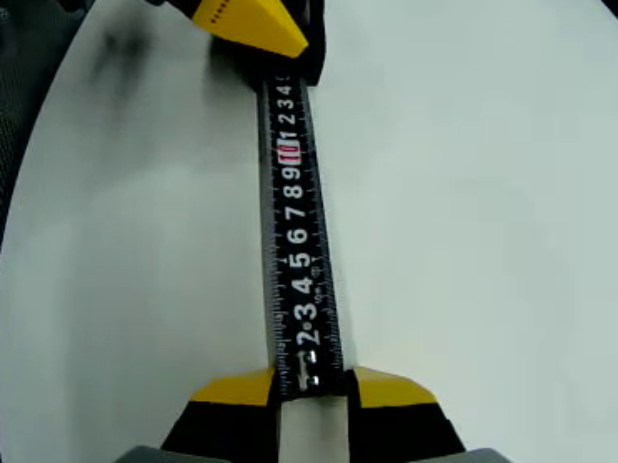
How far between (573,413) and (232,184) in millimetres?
200

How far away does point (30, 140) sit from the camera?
6.94 inches

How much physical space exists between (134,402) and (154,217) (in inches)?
3.36

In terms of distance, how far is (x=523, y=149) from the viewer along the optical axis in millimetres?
165

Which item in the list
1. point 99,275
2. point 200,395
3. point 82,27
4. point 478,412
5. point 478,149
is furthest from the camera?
point 82,27

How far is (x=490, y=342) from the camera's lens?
13.2 cm

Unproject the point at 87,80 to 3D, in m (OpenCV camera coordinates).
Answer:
(-0.153, -0.101, 0.193)

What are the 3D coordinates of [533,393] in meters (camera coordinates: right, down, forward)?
(0.099, 0.074, 0.122)

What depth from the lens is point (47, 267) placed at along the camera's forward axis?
14.5 centimetres

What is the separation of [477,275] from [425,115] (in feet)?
0.286

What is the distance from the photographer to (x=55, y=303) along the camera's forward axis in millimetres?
139

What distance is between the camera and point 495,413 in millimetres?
120

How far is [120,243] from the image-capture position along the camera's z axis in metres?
0.150

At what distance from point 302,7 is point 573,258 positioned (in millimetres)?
181

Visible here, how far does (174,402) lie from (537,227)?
18.3 centimetres

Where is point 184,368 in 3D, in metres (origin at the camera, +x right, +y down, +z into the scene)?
(-0.050, 0.057, 0.130)

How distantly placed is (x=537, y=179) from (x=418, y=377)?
119mm

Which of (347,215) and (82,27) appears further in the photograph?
(82,27)

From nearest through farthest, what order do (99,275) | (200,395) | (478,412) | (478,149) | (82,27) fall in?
(200,395) < (478,412) < (99,275) < (478,149) < (82,27)

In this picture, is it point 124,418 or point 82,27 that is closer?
point 124,418

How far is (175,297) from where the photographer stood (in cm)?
14.1

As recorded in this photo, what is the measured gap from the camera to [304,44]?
0.443 feet

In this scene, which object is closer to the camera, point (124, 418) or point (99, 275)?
point (124, 418)
